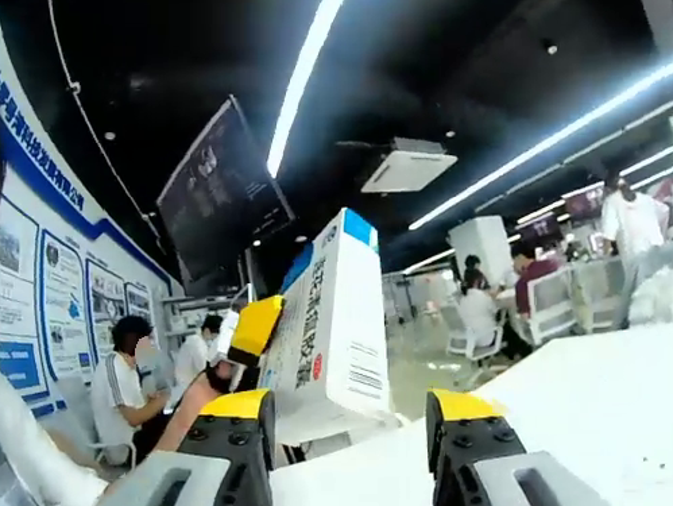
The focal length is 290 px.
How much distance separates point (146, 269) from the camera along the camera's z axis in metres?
3.650

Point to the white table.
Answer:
[603, 410]

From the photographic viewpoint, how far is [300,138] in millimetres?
2755

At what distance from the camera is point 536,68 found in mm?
1880

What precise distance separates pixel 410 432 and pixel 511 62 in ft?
9.770

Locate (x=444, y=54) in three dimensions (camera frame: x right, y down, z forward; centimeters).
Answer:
(88.6, -170.0, 187.6)

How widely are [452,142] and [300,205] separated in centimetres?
226.1

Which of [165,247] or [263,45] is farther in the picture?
[165,247]

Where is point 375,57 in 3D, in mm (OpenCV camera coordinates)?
(295, -1579, 1899)

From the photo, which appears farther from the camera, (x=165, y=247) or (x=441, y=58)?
(x=165, y=247)

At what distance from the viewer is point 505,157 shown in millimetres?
3487

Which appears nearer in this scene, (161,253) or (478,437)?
(478,437)

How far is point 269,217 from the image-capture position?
679mm

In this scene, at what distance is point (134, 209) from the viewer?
9.983 ft

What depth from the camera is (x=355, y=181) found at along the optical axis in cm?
369.7

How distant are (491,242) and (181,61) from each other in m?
5.330

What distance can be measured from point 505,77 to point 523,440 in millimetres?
3036

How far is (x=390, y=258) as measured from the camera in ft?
18.081
